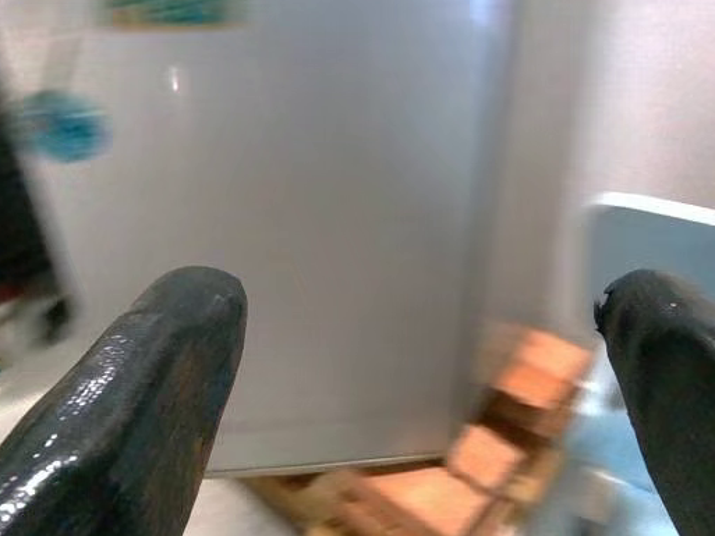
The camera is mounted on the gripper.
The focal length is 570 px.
Ranking pixel (x=361, y=531) and pixel (x=184, y=379) by distance from the camera, which comes out farther?
[A] pixel (x=184, y=379)
[B] pixel (x=361, y=531)
[B] pixel (x=361, y=531)

Ranking pixel (x=167, y=283) and pixel (x=56, y=36) by distance from the camera, which comes out farther?
[A] pixel (x=167, y=283)
[B] pixel (x=56, y=36)
[B] pixel (x=56, y=36)

Ranking pixel (x=102, y=63) and pixel (x=679, y=345) by distance from the camera, which comes out farther?
[A] pixel (x=102, y=63)
[B] pixel (x=679, y=345)
[A] pixel (x=102, y=63)

